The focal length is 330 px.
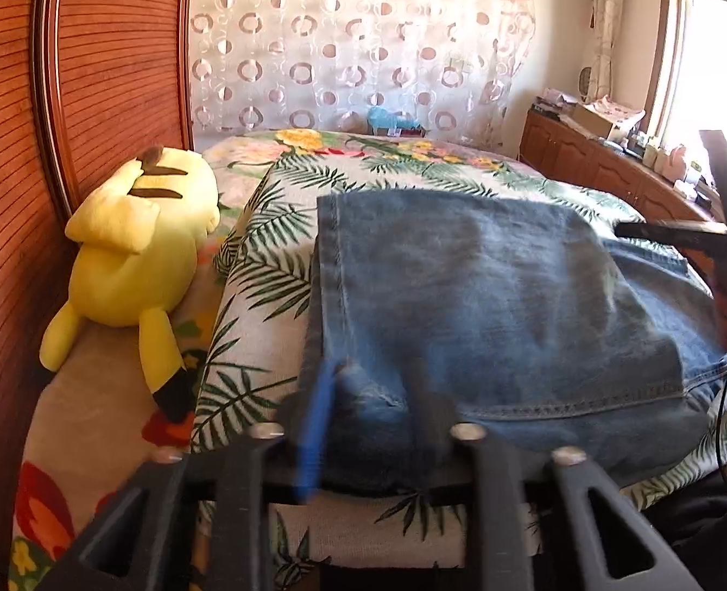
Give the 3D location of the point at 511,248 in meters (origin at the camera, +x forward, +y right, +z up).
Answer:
(0.235, 0.112, 0.035)

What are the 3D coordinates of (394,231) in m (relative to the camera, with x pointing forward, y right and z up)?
(0.242, 0.023, 0.047)

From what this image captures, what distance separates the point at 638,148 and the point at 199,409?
216.3cm

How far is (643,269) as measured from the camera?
30.1 centimetres

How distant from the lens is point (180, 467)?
0.209 ft

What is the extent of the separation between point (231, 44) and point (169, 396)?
1955 millimetres

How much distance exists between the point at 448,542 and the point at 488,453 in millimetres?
97

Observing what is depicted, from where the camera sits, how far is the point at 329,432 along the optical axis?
124 millimetres

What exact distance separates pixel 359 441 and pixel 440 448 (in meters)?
0.057

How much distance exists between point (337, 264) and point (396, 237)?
4.8 cm

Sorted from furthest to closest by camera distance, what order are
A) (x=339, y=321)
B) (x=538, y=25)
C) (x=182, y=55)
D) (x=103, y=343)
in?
(x=538, y=25)
(x=182, y=55)
(x=103, y=343)
(x=339, y=321)

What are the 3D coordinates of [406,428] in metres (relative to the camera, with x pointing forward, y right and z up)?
(0.124, 0.017, -0.052)

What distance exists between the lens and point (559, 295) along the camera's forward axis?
0.696ft

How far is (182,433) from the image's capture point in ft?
1.161

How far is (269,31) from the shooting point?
140.9 centimetres

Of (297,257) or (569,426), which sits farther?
(297,257)

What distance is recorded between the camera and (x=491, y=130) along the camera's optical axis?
1.921 m

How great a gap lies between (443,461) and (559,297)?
0.190m

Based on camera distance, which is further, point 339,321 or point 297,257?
point 297,257

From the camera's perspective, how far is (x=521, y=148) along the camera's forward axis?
2.009 m

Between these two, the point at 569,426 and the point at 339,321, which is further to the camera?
the point at 339,321

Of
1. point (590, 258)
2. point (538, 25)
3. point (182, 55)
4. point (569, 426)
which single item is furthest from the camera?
point (538, 25)

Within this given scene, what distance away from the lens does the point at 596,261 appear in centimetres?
23.6
